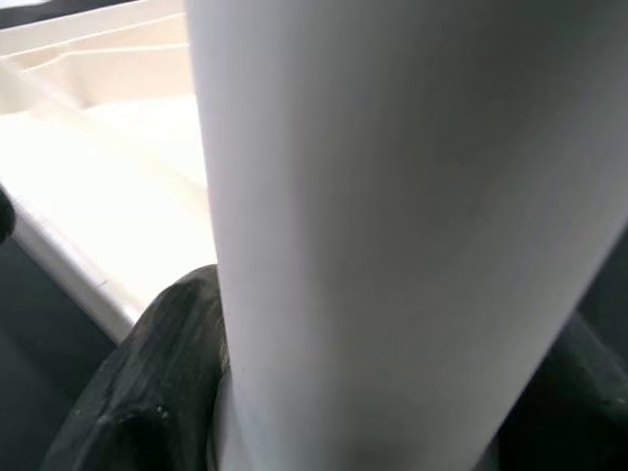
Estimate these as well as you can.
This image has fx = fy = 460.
Q1. Let me know the depth of the spot at pixel (188, 387). Measure in centimeters. Leave out the unit.
A1. 6.1

Q2. Which of these two is further from the camera: the spot at pixel (15, 359), the spot at pixel (321, 47)?
A2. spot at pixel (15, 359)

Q3. Determine whether the spot at pixel (325, 248) is positioned at a distance of less than 3.5 centimetres from the camera.
A3. No

